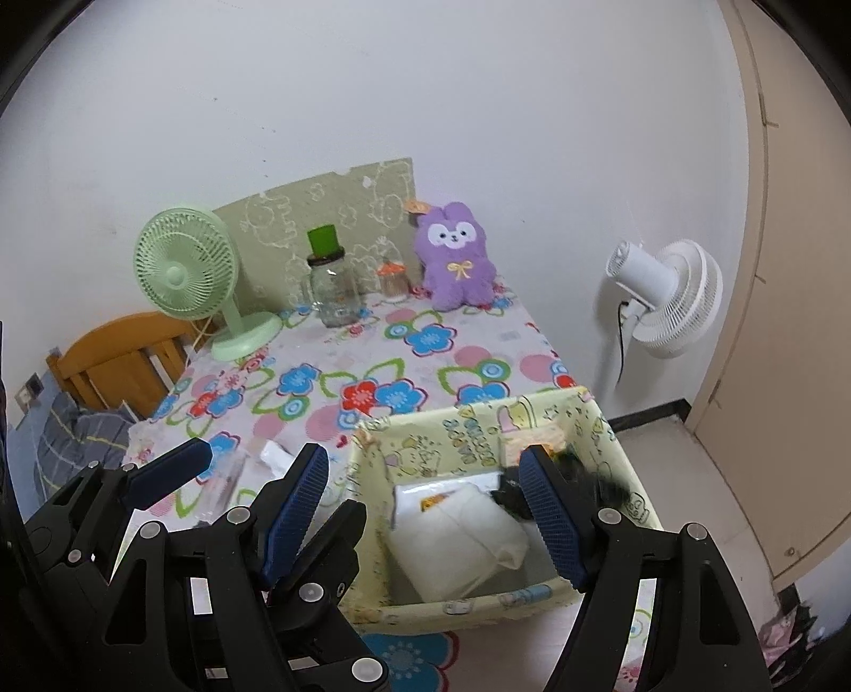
<question>Moving the white floor fan at <675, 289> the greatest distance sideways to touch a side border, which border, left or right, would it touch?</question>
<answer>Left.</answer>
<question>Approaching the white floor fan at <675, 289> to sweep it apart from the purple plush bunny at <450, 239>: come at it from the right or left, in camera terms?</question>
<answer>Left.</answer>
